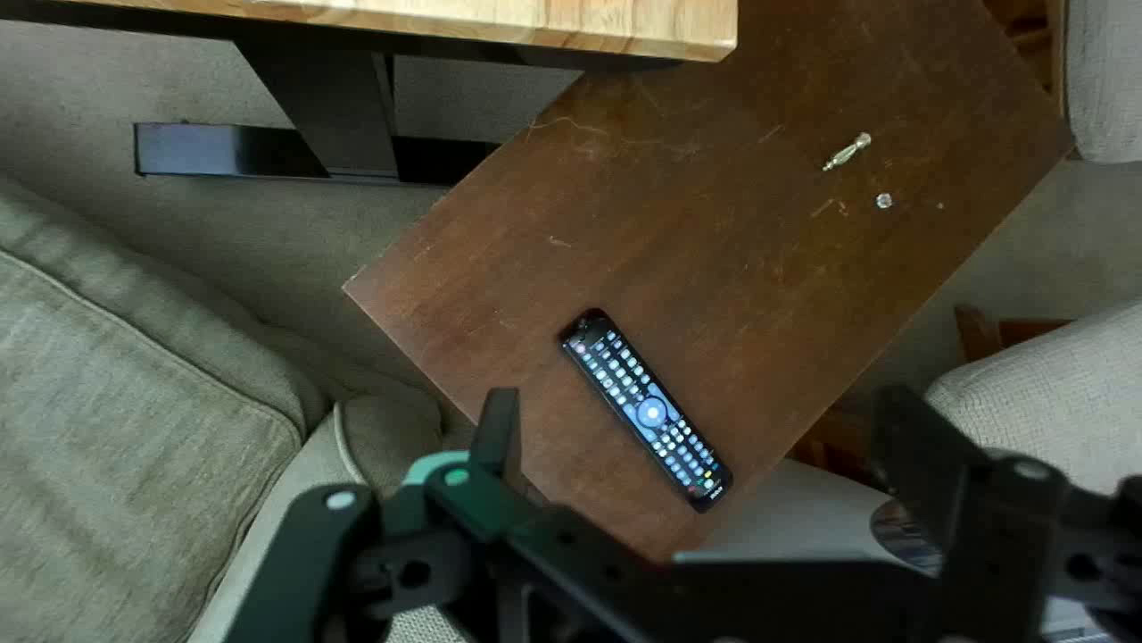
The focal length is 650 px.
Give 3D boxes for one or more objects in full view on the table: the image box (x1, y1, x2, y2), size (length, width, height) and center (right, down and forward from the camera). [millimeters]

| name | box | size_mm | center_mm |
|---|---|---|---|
| black remote control | [559, 309, 732, 513] | [214, 49, 23] | [70, 82, 598] |

